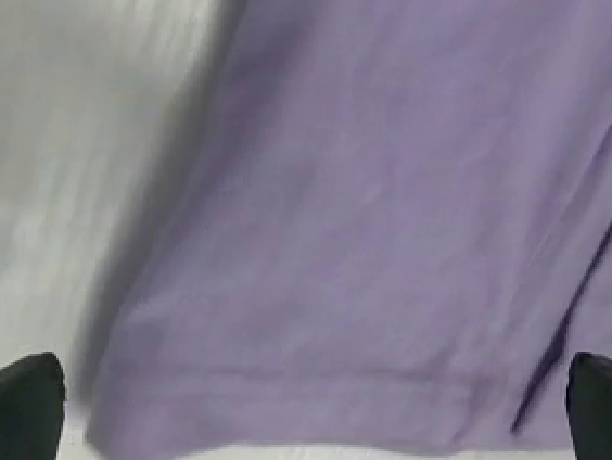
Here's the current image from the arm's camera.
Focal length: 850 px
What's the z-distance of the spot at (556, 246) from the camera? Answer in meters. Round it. Roughly 0.25 meters.
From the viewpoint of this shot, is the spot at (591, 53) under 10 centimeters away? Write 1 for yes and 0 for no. 0
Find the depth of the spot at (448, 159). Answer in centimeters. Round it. Roughly 21 centimeters.
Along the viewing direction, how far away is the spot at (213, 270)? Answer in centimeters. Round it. Roughly 19 centimeters.
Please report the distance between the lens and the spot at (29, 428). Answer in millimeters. Roughly 130 millimeters.
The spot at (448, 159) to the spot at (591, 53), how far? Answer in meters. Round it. Roughly 0.05 meters.
